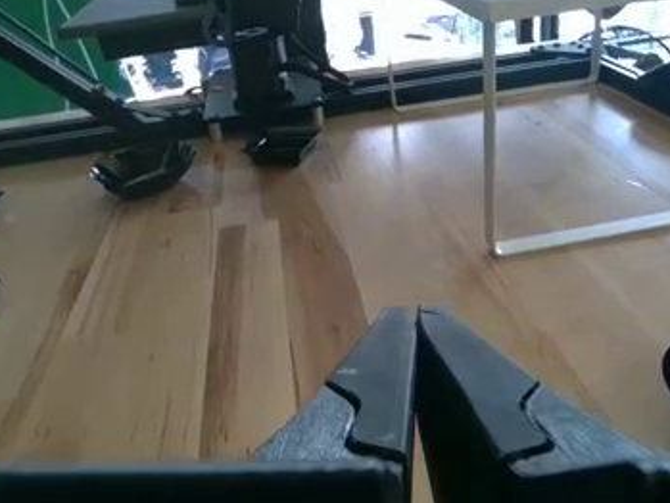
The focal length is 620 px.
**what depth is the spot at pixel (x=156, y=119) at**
650 mm.

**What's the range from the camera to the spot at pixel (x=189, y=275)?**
411 mm.

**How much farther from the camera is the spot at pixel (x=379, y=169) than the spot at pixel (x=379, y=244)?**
110 mm.

